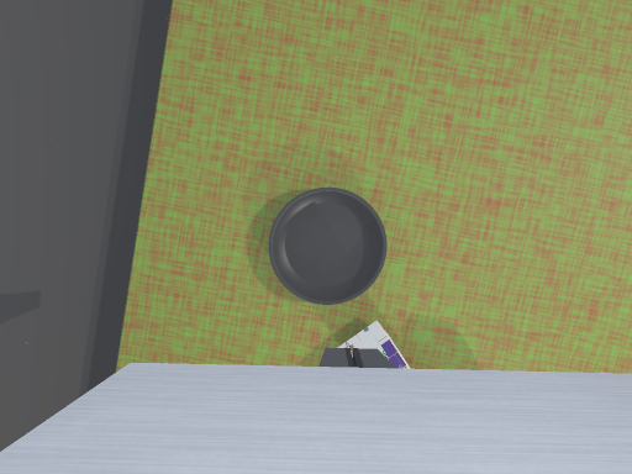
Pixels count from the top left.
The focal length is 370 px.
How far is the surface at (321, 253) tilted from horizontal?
0 deg
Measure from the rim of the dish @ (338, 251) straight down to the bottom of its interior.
1.7 cm
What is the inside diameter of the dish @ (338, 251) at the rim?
11.5 cm
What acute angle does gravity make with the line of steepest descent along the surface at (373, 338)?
33 deg
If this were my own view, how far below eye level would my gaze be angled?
84 deg
